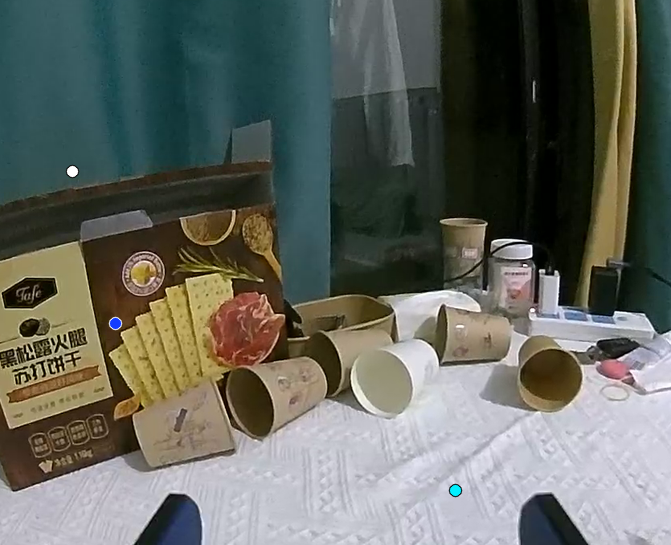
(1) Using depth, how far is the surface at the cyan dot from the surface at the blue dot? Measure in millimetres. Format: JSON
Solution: {"answer_mm": 334}
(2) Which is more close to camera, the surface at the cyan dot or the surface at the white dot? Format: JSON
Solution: {"answer": "surface at the cyan dot"}
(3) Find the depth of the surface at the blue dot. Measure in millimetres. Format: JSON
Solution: {"answer_mm": 420}
